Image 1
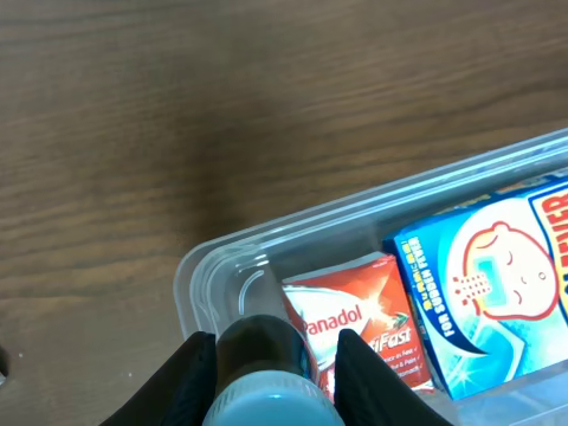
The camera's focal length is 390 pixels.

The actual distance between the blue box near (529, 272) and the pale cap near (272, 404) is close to 22.6 cm.
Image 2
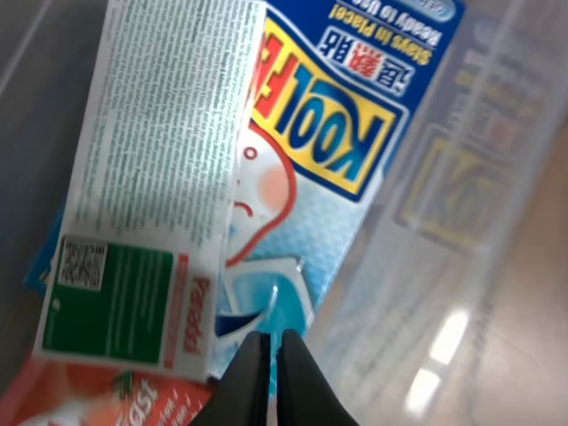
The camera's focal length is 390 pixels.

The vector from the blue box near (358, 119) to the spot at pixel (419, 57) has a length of 3.3 cm.
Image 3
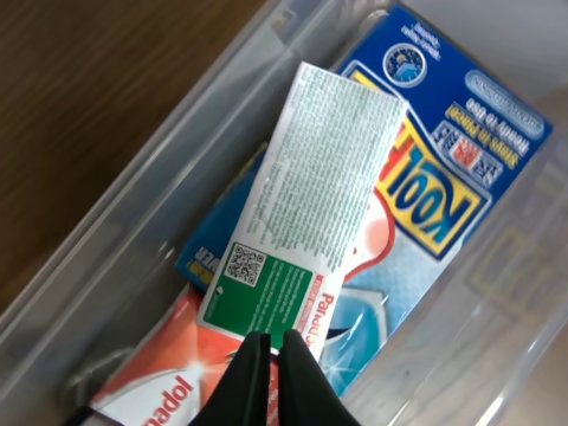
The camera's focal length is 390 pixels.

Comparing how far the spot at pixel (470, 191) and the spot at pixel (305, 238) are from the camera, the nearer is the spot at pixel (305, 238).
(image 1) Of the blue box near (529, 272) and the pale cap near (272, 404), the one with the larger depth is the blue box.
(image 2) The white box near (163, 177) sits 11.0 cm from the camera.
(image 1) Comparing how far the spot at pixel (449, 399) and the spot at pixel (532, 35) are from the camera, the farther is the spot at pixel (532, 35).
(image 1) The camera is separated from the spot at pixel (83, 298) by 24.7 cm.
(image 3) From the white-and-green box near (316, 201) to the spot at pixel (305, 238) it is 1.5 cm.
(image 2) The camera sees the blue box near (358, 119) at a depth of 14.2 cm.
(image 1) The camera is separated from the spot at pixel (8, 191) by 25.7 cm.
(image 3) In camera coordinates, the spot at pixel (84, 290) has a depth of 20.4 cm.
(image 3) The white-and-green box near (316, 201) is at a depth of 15.5 cm.
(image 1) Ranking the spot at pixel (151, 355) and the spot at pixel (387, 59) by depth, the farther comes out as the spot at pixel (387, 59).
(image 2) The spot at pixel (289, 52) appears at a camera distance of 14.0 cm.
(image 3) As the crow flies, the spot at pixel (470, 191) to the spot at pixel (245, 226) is 10.8 cm.
